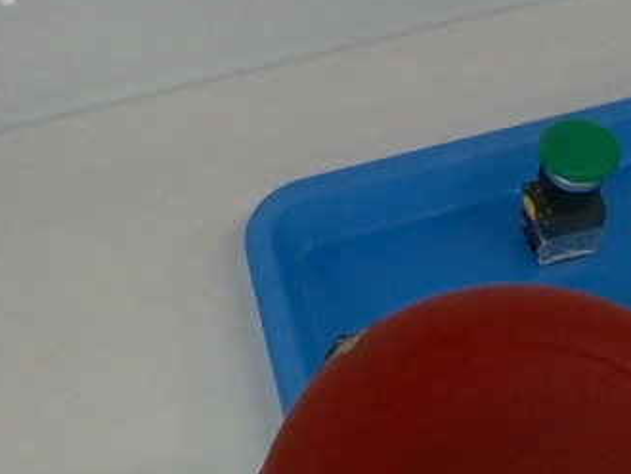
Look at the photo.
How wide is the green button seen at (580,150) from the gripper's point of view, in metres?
0.038 m
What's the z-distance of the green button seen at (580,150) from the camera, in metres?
0.355 m
